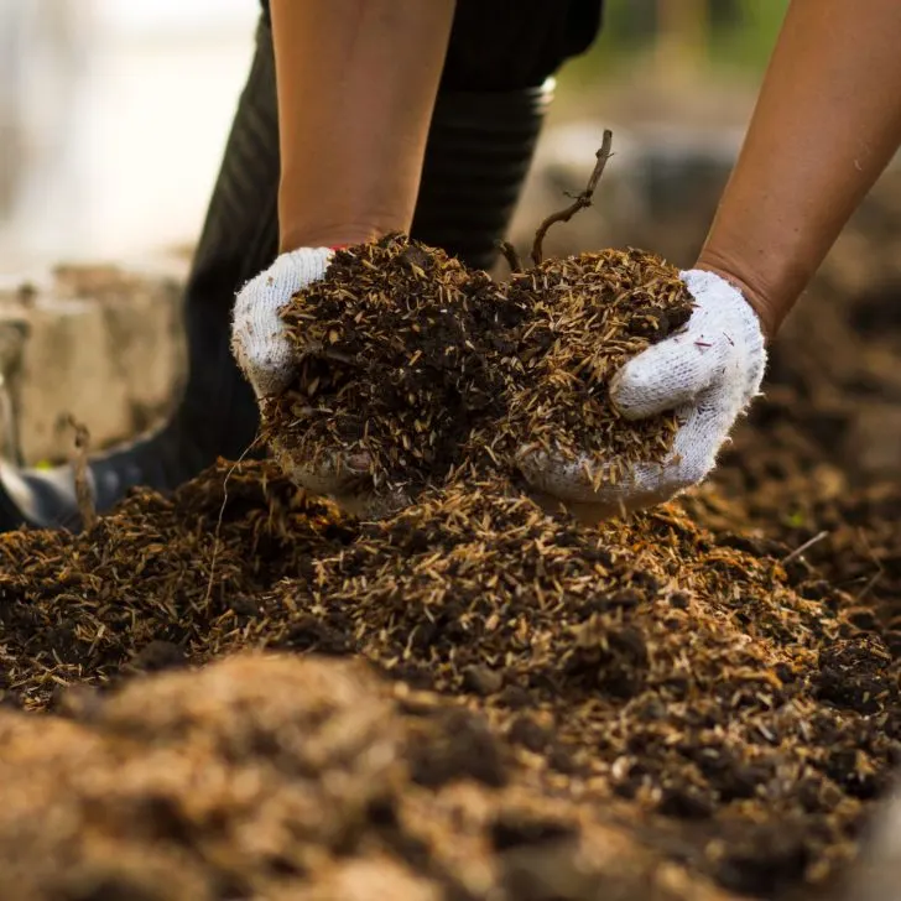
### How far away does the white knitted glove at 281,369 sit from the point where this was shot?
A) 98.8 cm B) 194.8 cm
A

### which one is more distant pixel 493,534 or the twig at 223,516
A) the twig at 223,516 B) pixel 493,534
A

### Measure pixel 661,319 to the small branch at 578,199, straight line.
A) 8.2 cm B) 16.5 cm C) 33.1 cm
A

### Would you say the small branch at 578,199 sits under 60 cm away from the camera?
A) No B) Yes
A

